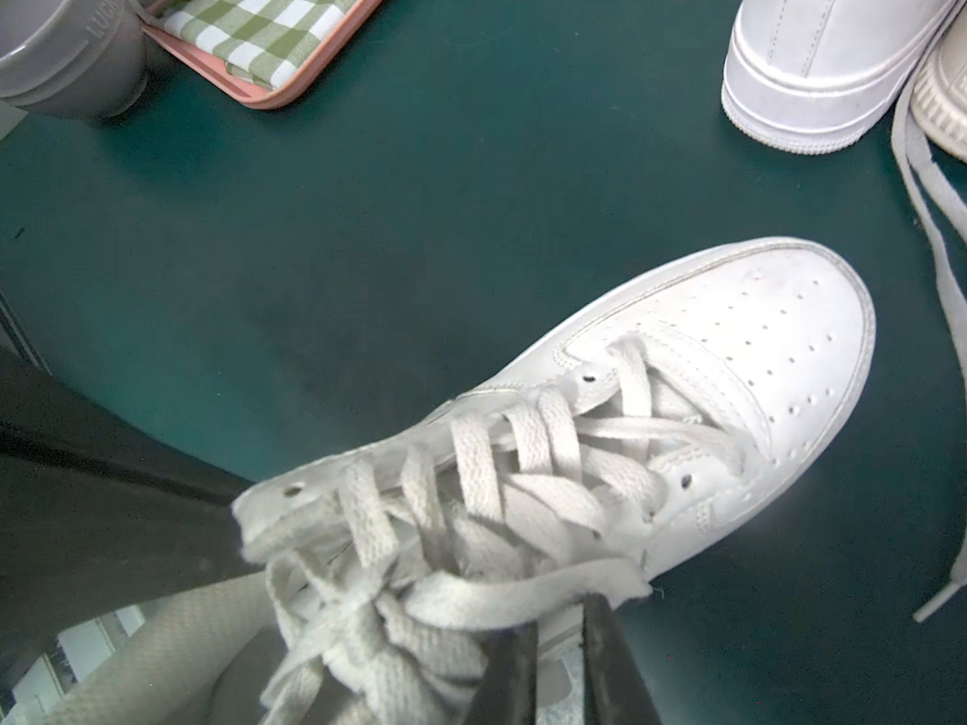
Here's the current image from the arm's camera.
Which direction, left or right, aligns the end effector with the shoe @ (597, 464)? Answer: right
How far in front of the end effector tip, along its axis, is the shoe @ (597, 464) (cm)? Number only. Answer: 2.5
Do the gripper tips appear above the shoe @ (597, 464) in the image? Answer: no
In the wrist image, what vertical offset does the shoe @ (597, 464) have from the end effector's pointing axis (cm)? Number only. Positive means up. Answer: +2.1
